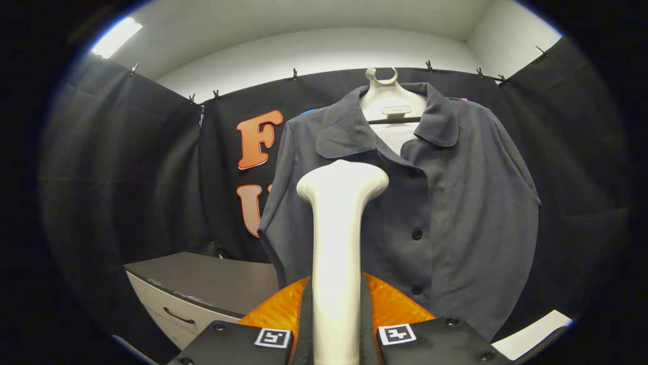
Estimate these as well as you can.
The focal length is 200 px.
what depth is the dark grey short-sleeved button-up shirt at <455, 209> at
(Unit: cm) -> 24.5
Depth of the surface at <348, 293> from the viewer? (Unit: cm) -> 10.0
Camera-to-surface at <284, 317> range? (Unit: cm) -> 7.8
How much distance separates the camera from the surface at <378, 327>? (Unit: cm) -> 6.3
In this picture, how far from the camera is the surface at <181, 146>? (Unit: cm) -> 96.6
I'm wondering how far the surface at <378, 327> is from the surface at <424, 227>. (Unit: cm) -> 21.6
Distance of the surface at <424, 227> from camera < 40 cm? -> yes
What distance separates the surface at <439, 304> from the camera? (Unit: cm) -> 20.9
